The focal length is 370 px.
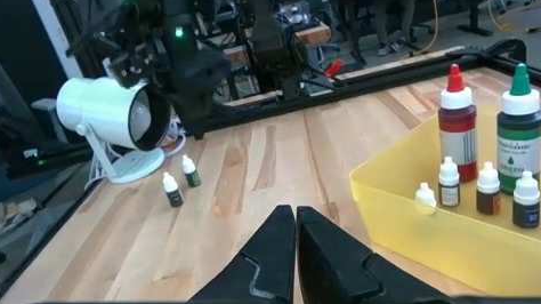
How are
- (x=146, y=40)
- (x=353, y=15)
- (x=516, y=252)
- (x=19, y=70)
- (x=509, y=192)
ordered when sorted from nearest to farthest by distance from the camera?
(x=516, y=252)
(x=509, y=192)
(x=146, y=40)
(x=19, y=70)
(x=353, y=15)

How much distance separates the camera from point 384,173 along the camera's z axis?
0.352 metres

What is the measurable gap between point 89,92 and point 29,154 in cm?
34.6

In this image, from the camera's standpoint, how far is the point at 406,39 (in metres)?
4.214

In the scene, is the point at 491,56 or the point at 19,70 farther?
the point at 19,70

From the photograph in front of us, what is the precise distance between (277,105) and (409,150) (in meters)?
0.403

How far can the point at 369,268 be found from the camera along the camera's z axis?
68mm

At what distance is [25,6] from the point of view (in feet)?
8.802

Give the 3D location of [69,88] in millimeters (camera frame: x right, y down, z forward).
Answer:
(-322, -101, 589)

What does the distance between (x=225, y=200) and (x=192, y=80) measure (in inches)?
6.32

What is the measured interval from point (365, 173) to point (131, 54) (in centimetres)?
28.4

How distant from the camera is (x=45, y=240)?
49.8 centimetres

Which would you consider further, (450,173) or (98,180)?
(98,180)

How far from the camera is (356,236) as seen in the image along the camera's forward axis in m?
0.355

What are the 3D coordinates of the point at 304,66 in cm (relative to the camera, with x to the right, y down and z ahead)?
(6.4, -16.3, 72.0)

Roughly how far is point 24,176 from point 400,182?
2.617 ft

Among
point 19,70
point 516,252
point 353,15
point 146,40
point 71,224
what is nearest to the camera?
point 516,252

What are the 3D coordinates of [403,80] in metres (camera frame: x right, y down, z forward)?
(0.257, -0.137, 0.724)

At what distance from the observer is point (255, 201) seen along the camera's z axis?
0.460 metres

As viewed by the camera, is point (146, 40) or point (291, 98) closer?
point (146, 40)

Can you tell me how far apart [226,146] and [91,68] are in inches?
11.72

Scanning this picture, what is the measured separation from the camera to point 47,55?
9.109 ft

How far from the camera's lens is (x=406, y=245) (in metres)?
0.307
